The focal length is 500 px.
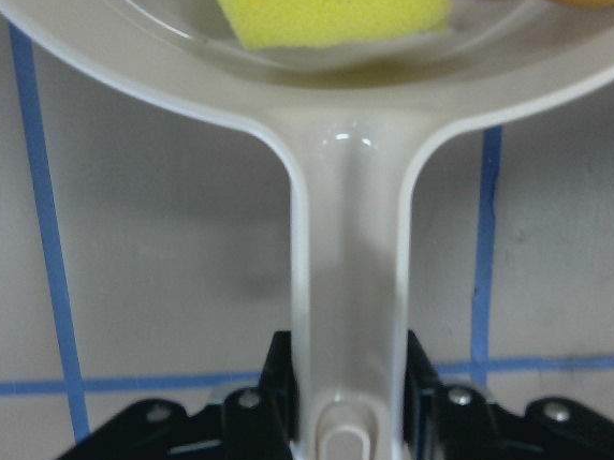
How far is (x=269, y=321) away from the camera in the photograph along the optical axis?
0.946ft

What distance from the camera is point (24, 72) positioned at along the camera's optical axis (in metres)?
0.255

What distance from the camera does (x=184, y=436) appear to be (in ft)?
0.337

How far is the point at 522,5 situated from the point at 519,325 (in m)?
0.190

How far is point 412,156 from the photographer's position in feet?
0.431

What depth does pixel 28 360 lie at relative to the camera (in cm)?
28.9

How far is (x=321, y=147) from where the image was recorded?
0.144m

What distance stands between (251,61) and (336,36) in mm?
37

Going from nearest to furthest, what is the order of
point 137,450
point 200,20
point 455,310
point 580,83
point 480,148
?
1. point 137,450
2. point 580,83
3. point 200,20
4. point 480,148
5. point 455,310

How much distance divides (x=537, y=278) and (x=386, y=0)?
0.674 ft

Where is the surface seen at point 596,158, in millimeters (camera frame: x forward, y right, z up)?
(274, 158, 39)

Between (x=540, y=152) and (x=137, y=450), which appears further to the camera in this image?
(x=540, y=152)

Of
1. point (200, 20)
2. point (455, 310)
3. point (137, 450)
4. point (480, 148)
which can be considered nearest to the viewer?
point (137, 450)

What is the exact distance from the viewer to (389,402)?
0.139 m

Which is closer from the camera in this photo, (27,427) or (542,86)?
(542,86)

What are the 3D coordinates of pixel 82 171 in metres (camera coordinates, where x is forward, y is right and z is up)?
(0.267, -0.119, 0.031)

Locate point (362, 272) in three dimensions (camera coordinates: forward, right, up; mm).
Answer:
(146, 16, -12)

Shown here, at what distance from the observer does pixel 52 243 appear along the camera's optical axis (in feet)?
0.900

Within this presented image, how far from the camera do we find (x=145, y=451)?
0.306 ft

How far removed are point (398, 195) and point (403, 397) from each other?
0.054 meters

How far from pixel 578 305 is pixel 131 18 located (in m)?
0.276

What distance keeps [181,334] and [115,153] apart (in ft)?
0.350

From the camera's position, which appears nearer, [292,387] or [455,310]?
[292,387]
